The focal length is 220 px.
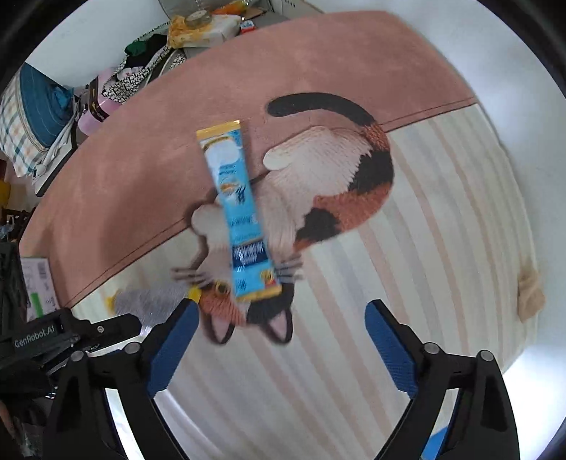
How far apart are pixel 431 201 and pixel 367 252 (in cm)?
10.5

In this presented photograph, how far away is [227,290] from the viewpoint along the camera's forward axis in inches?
8.78

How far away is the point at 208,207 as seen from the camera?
0.752 ft

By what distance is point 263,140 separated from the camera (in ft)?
0.758

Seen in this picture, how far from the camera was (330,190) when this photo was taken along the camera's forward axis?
225 millimetres

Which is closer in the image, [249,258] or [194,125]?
[249,258]

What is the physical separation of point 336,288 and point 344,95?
22.8 centimetres

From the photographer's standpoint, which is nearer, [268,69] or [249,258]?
[249,258]

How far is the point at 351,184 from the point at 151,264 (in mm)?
246

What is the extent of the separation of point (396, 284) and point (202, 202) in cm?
23.1

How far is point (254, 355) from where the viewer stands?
0.713 feet

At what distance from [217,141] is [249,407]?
0.318 metres

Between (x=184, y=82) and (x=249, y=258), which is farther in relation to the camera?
(x=184, y=82)

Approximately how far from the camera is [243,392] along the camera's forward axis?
214 mm

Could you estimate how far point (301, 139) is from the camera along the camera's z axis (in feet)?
0.752

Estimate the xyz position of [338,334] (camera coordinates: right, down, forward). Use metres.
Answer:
(0.060, 0.112, 0.215)

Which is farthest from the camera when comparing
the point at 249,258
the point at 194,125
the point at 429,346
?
the point at 194,125

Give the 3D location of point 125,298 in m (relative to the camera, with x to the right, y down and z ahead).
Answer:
(-0.208, 0.088, 0.227)

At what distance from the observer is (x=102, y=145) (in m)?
0.243

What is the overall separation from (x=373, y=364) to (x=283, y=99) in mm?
333

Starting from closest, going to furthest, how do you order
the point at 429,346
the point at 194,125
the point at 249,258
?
the point at 429,346, the point at 249,258, the point at 194,125

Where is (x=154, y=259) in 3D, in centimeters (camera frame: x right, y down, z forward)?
(-15.2, 3.3, 22.9)

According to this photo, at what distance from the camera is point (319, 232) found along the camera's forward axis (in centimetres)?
22.3
